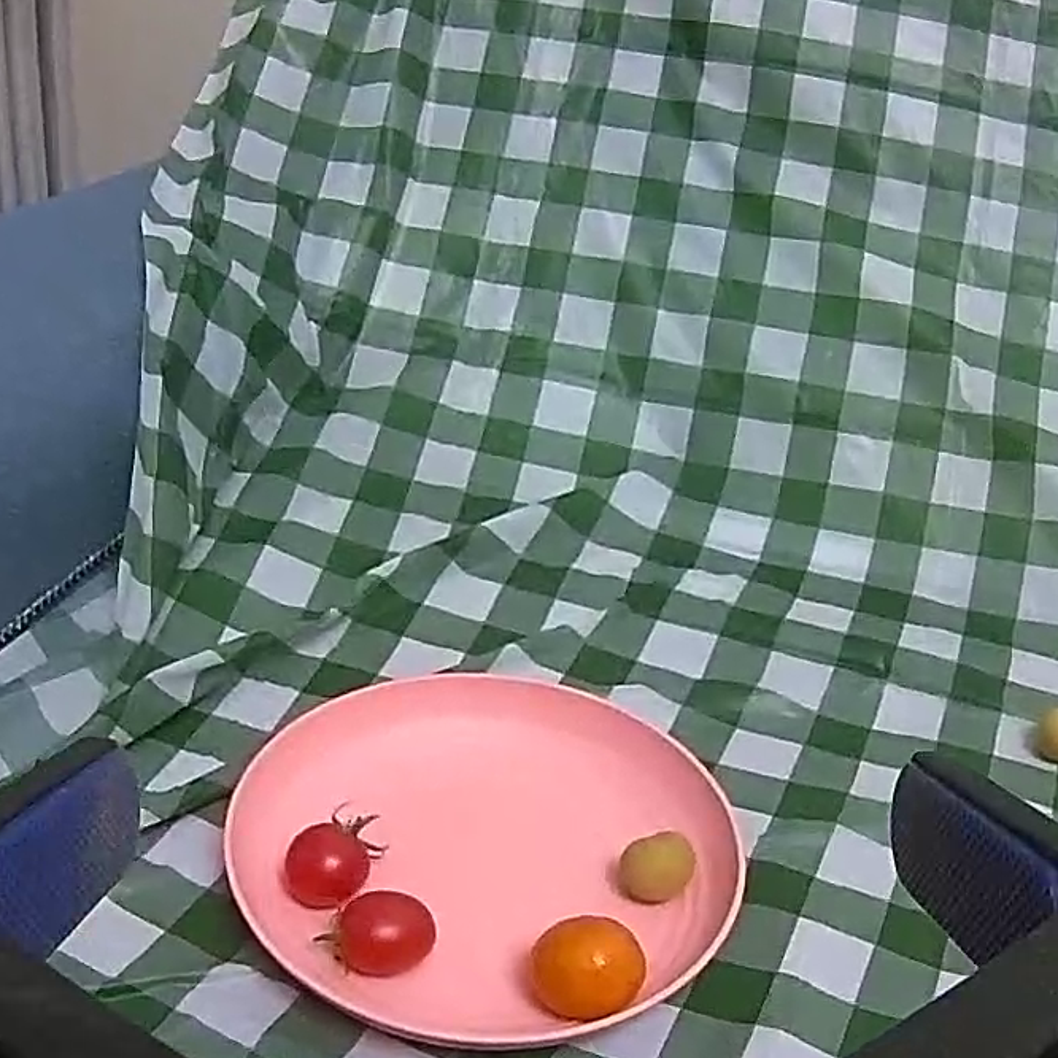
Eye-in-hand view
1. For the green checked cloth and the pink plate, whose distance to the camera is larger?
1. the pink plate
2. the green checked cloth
2
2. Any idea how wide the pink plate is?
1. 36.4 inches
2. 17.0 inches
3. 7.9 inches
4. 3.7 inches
3
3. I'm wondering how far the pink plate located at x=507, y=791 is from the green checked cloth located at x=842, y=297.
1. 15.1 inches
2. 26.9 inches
1
